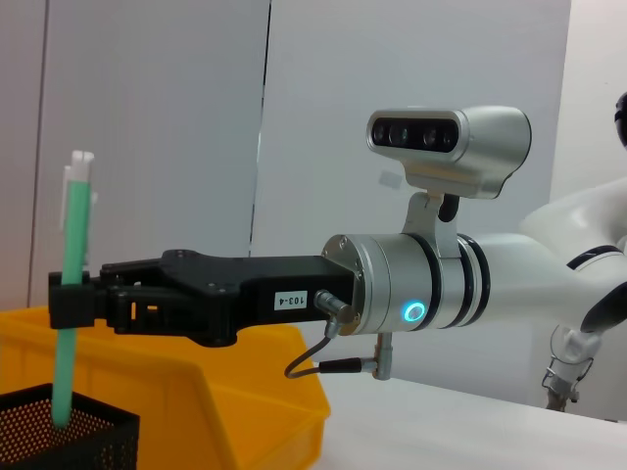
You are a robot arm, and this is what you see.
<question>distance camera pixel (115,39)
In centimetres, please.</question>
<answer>Somewhere near 57.7 centimetres.</answer>
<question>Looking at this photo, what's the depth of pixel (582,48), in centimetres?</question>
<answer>238.1 centimetres from the camera.</answer>
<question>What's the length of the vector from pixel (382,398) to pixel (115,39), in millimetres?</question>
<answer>My estimate is 490 millimetres.</answer>
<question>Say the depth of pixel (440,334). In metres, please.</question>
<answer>It's about 0.818 metres away.</answer>
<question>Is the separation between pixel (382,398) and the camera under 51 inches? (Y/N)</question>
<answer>Y</answer>
